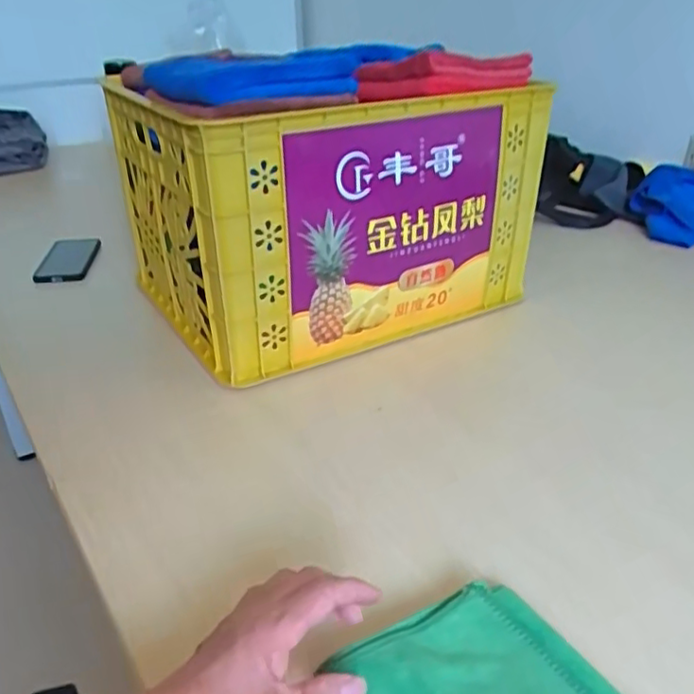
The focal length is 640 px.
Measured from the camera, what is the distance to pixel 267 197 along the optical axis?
2.128ft

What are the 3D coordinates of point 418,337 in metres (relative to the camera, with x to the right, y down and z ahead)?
(0.094, -0.013, 0.844)

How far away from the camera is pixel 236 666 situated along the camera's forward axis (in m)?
0.338

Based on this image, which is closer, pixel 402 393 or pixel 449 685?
pixel 449 685

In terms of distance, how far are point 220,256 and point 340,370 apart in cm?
22.9

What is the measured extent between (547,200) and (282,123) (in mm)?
911

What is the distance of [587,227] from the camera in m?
1.269

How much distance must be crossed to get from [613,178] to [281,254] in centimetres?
101.5

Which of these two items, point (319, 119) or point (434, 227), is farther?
point (434, 227)

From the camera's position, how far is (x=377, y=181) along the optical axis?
0.712 metres

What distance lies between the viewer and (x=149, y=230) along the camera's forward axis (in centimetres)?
86.6

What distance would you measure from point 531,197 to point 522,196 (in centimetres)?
2.0

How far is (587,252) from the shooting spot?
4.067 ft

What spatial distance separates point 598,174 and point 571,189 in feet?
0.208

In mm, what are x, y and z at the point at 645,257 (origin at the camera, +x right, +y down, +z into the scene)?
(560, -168, 1201)

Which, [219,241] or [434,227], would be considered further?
[434,227]

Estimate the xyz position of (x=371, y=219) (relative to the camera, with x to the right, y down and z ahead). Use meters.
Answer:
(0.027, -0.144, 0.723)

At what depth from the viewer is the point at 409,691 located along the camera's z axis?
1.239 feet

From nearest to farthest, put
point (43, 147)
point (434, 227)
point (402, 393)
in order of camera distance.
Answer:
point (402, 393) → point (434, 227) → point (43, 147)

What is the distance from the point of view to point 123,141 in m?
0.916

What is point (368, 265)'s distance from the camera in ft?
2.455

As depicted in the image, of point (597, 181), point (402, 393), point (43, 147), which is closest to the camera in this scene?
point (402, 393)

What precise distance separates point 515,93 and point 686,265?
1.905 ft
